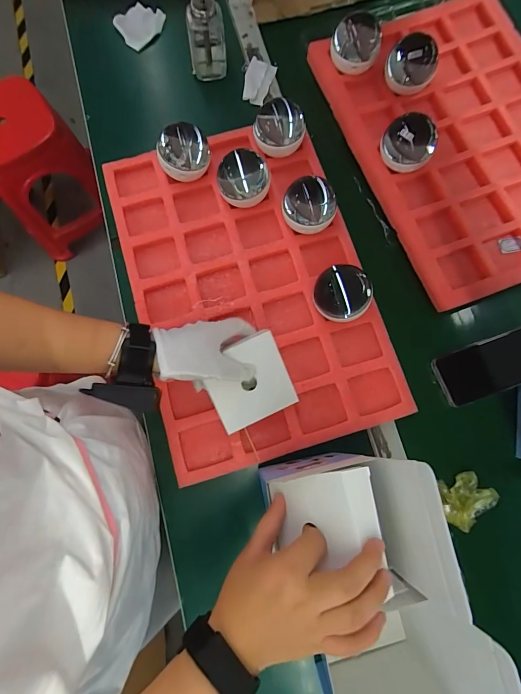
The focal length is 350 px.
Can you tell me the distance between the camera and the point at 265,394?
0.440 meters

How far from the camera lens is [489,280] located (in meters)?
0.494

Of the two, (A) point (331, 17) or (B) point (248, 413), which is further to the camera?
(A) point (331, 17)

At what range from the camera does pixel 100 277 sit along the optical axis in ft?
4.468

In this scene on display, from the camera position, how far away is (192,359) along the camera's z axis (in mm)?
387

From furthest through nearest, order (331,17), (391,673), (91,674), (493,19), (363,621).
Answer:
(331,17), (493,19), (391,673), (91,674), (363,621)

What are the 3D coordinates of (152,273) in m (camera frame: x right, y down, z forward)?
(-0.160, -0.109, 0.508)

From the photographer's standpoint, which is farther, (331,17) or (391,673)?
(331,17)

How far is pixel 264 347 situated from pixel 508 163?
19.99 inches

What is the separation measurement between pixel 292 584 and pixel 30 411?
0.254m

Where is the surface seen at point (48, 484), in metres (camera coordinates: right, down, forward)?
(-0.161, 0.103, 0.264)

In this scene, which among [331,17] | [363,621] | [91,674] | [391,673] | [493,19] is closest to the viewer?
[363,621]

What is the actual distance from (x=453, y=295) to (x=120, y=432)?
0.477m

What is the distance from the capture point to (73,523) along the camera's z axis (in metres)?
0.266

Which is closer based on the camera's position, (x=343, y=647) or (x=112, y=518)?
(x=343, y=647)

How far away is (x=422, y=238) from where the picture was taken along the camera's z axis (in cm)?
51.7

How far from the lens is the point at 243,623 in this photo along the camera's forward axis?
26.7cm

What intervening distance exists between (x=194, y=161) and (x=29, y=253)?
4.711 ft

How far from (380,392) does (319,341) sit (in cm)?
10.9

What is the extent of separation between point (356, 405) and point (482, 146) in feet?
1.562

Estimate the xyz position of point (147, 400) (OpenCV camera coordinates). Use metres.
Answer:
(-0.122, 0.057, 0.374)

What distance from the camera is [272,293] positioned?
50.7 centimetres

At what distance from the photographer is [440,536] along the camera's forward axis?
0.258 meters
